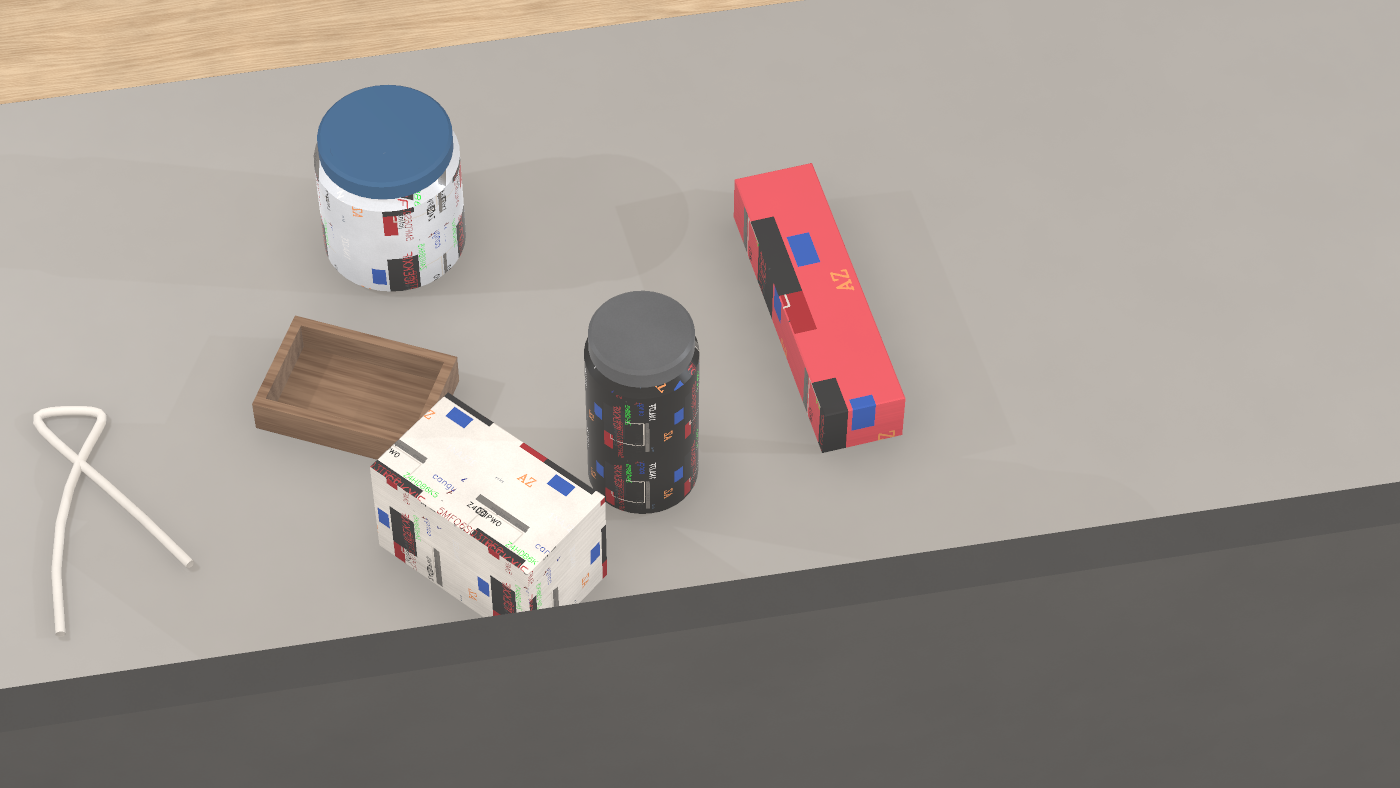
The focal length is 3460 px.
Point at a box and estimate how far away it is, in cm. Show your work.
Position in the image: (488, 514)
Endpoints: (386, 451), (592, 589)
Apparent size = sqrt((592 - 386)**2 + (589 - 451)**2) = 248 px
Physical size ~ 14.1 cm
Depth = focal length * physical size / apparent size = 3460 * 14.1 / 248 = 196.7 cm
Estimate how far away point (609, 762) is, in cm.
145.4
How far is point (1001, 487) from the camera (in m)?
2.008
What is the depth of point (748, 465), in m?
2.016
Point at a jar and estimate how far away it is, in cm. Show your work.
Position in the image: (390, 188)
Endpoints: (381, 85), (397, 290)
Apparent size = sqrt((397 - 381)**2 + (290 - 85)**2) = 206 px
Physical size ~ 12.4 cm
Depth = focal length * physical size / apparent size = 3460 * 12.4 / 206 = 208.3 cm
